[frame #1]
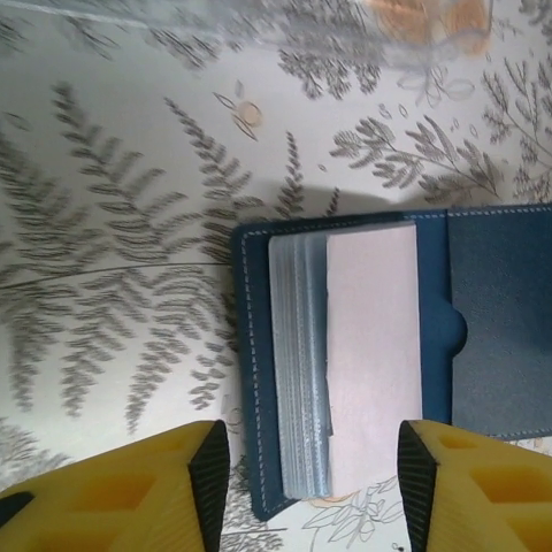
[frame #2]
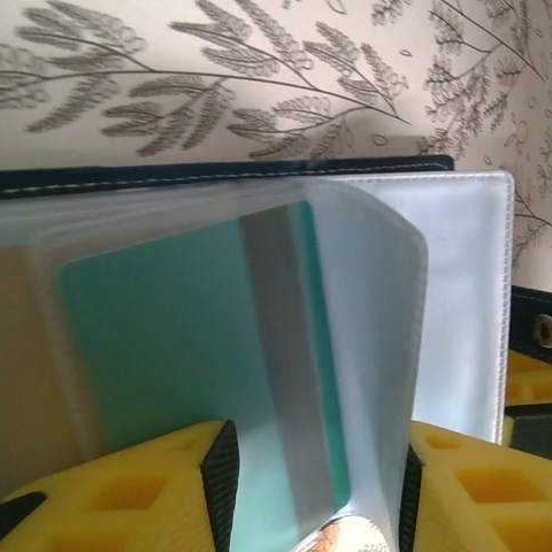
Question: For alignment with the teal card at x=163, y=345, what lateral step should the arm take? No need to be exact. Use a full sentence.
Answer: Lining my fingers up with the teal card at x=163, y=345 takes a sideways move of 30 mm left.

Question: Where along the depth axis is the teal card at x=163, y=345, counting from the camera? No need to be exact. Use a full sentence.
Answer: In camera coordinates, the teal card at x=163, y=345 has a depth of 88 mm.

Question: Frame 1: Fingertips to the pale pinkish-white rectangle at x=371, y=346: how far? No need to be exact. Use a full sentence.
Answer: The gap from the gripper tips to the pale pinkish-white rectangle at x=371, y=346 is around 68 mm.

